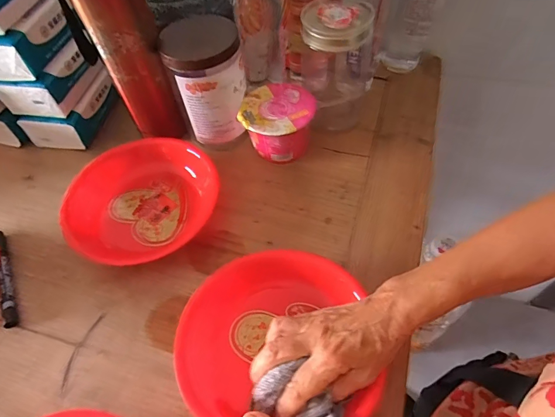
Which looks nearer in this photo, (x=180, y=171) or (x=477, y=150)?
(x=180, y=171)

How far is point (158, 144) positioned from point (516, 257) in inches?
17.08

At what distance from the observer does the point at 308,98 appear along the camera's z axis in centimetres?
51.3

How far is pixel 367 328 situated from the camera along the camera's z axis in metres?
0.318

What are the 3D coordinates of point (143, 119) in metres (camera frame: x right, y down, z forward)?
(-0.183, -0.122, 0.522)

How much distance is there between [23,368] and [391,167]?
48.9 cm

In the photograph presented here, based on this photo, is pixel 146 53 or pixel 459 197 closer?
pixel 146 53

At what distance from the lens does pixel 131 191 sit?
0.514m

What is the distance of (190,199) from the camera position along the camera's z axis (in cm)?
49.0

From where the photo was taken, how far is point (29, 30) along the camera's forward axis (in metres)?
0.464

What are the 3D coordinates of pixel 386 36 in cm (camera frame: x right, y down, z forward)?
(17.0, -27.0, 59.9)

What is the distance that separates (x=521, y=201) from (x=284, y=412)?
798mm

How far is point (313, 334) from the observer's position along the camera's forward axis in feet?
1.079

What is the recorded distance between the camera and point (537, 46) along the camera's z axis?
24.28 inches

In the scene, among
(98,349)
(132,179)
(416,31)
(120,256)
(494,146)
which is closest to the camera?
(98,349)

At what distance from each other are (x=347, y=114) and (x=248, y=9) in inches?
7.81

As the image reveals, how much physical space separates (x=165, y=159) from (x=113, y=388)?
0.284 m

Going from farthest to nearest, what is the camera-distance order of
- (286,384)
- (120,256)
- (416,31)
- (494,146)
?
(494,146) → (416,31) → (120,256) → (286,384)

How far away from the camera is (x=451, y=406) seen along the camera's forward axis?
37.8 cm

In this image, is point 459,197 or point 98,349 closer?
point 98,349

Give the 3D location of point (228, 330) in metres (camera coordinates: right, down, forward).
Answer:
(-0.050, 0.124, 0.391)

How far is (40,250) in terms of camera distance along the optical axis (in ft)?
1.582

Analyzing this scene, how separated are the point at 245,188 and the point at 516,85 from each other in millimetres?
513
